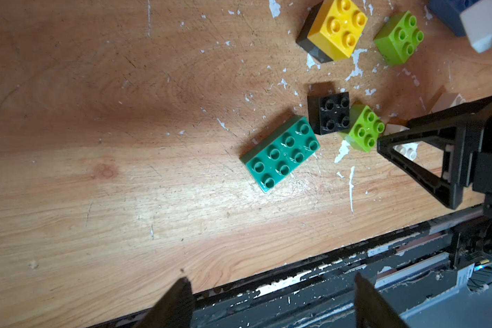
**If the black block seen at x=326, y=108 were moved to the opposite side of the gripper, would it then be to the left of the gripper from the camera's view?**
Yes.

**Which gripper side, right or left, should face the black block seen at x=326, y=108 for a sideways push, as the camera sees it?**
Right.

